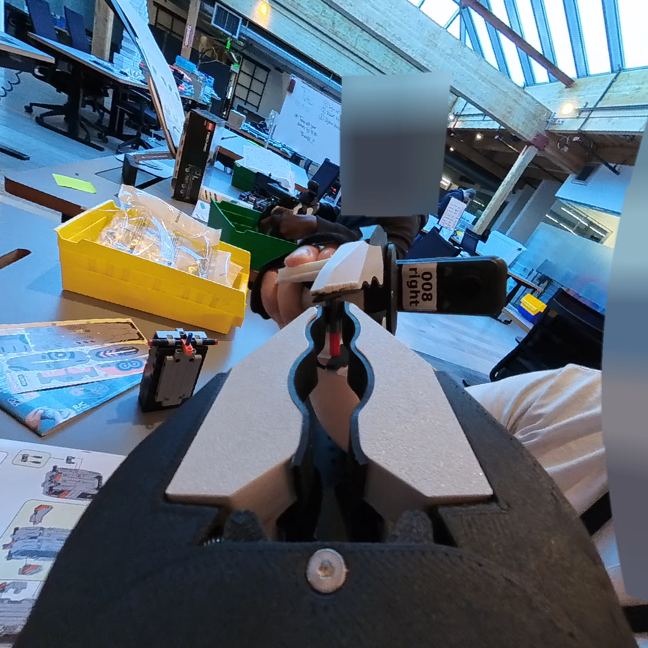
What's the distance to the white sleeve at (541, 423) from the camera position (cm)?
Maybe 34.6 cm.
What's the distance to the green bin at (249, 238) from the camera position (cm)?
The camera is 85.9 cm from the green bin at (249, 238).
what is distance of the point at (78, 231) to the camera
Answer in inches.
About 22.6 in.
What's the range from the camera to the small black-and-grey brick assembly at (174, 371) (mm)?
The depth is 404 mm.
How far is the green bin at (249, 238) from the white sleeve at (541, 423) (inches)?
About 29.0 in apart.
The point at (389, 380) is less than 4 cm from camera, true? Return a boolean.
False
